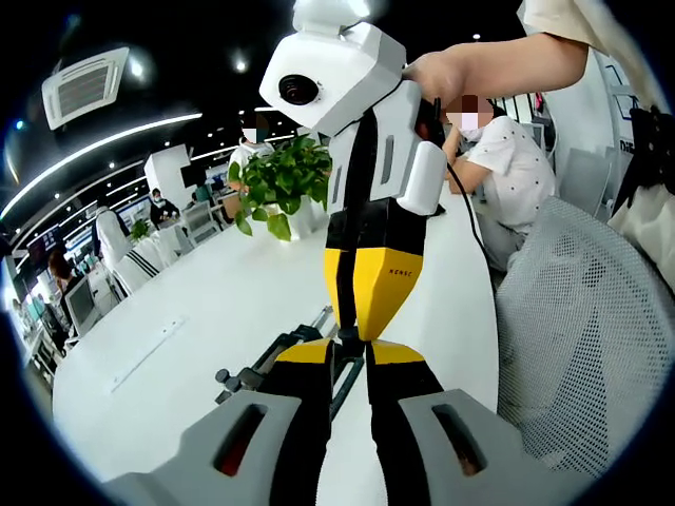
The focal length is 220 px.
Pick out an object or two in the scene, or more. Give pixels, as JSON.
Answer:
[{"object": "mesh chair", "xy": [590, 348]}]

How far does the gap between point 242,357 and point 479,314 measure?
349 mm

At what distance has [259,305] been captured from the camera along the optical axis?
16.00 inches

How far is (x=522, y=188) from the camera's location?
0.576m

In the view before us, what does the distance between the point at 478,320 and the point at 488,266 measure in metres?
0.136

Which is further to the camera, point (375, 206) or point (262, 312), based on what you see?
point (262, 312)

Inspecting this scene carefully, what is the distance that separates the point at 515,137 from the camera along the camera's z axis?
1.674ft

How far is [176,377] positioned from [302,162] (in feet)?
1.985

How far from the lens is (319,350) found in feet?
0.306

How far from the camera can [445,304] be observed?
293mm

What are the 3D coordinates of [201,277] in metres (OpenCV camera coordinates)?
(-0.461, 0.109, 0.609)

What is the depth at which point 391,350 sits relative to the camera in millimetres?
93

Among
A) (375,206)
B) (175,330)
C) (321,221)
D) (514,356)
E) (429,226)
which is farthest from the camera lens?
(321,221)

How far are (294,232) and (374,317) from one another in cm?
60.2

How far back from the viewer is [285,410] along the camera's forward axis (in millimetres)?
48

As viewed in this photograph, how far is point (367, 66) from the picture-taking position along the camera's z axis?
77 millimetres

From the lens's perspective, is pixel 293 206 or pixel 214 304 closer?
pixel 214 304

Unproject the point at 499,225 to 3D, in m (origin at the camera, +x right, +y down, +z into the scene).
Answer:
(0.640, -0.079, 0.760)
